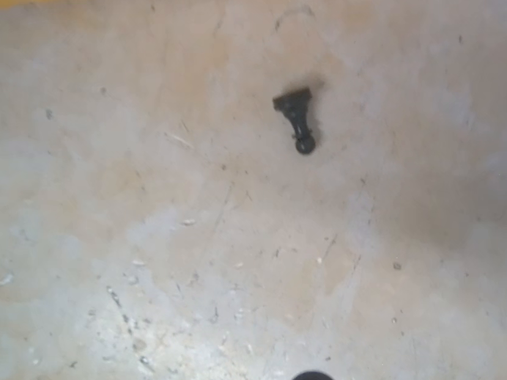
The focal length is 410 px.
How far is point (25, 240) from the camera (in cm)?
17.7
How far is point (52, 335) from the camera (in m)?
0.18
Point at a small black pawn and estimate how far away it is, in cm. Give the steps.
Location: (291, 104)
Opposite edges: (292, 92), (296, 150)
Apparent size = sqrt((296 - 292)**2 + (150 - 92)**2) = 58 px
True size ~ 2.2 cm
Depth = focal length * true size / apparent size = 410 * 2.2 / 58 = 15.6 cm
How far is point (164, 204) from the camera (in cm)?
17.2
